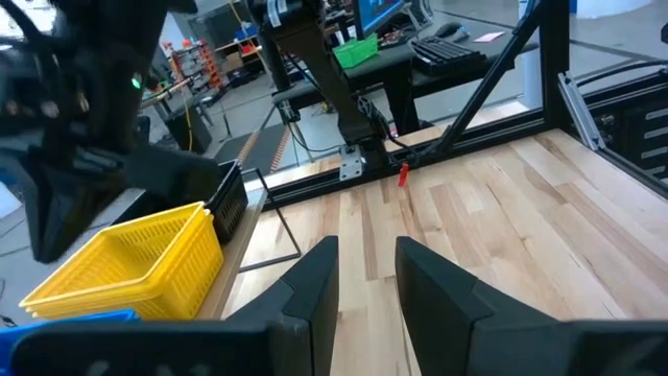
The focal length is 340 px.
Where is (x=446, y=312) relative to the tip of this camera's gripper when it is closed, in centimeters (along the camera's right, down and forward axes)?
(1.2, 0.6, -4.2)

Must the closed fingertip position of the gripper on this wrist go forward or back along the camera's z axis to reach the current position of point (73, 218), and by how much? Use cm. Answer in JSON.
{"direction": "forward", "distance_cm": 11.7}

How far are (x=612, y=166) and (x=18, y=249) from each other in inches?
181.71

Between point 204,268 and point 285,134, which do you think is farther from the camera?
point 285,134

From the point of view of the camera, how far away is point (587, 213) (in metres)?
0.456

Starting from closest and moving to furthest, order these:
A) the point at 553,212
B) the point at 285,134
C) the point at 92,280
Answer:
1. the point at 92,280
2. the point at 553,212
3. the point at 285,134

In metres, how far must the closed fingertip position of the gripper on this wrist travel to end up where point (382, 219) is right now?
0.495

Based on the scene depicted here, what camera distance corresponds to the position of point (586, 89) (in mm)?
695

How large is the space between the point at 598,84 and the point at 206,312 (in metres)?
0.839

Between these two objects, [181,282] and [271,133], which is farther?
[271,133]

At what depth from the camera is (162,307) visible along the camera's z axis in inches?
11.26

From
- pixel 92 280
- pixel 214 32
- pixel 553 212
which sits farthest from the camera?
pixel 214 32

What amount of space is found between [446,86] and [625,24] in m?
3.423

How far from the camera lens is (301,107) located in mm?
1064

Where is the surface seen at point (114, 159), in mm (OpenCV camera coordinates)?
(-148, -21, 223)

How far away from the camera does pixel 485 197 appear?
1.815 feet

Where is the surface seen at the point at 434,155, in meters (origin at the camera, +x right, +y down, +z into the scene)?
(0.200, -0.074, 0.690)

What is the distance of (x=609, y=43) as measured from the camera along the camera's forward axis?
9.545 feet

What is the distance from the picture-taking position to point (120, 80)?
217 mm

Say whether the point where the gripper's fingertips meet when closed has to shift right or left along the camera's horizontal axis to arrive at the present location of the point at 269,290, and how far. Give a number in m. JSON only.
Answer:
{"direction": "left", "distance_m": 0.024}

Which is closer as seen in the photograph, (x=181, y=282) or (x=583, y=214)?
(x=181, y=282)

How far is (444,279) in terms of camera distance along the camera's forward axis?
0.075m

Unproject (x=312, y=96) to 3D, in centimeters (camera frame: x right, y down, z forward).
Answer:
(-7.4, -28.7, 102.8)

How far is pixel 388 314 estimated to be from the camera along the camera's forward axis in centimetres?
42.9

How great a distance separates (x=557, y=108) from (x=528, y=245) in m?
0.338

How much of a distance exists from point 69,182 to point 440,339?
0.246m

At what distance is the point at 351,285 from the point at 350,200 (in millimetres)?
230
